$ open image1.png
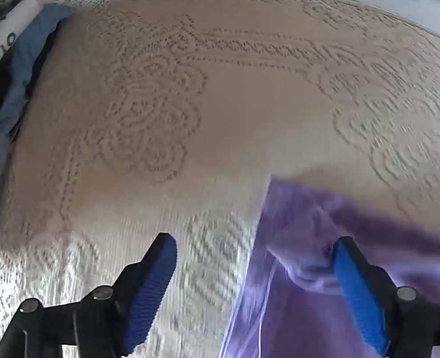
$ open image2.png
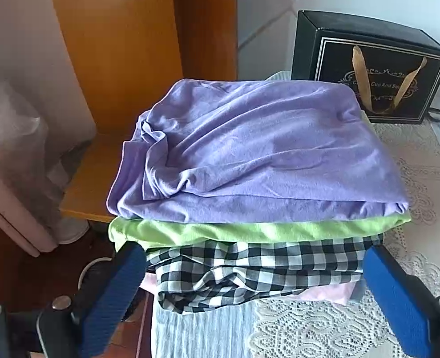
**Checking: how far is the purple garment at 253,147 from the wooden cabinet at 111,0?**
486mm

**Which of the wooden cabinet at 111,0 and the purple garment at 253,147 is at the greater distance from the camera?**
The wooden cabinet

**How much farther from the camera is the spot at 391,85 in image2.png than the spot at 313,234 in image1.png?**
255mm

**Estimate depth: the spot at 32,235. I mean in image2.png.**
1025mm

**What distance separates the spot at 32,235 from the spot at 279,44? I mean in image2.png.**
1254mm

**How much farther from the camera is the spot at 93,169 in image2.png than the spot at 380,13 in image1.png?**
540mm

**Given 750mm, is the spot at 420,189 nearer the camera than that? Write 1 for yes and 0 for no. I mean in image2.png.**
1

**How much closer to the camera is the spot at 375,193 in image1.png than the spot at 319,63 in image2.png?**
236mm

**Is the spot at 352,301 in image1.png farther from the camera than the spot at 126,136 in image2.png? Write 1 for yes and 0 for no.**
0

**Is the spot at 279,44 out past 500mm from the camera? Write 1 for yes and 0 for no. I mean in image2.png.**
1

